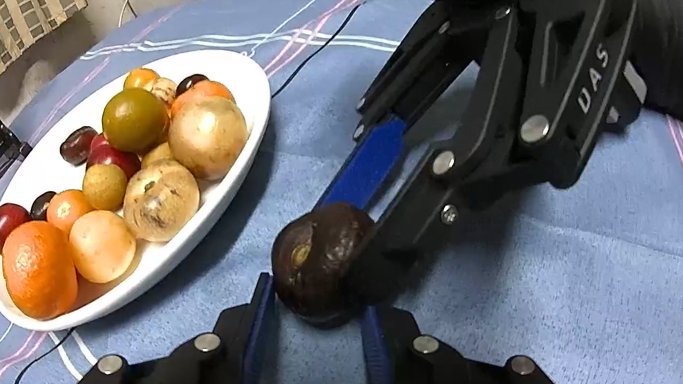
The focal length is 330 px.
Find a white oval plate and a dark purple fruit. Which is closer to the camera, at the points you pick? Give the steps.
White oval plate: at (43, 170), depth ≈ 22.4 cm
Dark purple fruit: at (313, 250), depth ≈ 10.9 cm
Comparison: 10.9 < 22.4
Answer: dark purple fruit
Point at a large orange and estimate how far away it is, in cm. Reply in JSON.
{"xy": [206, 88], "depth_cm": 19.5}
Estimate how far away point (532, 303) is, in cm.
10.7
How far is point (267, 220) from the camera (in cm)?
16.4
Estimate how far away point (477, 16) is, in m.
0.104
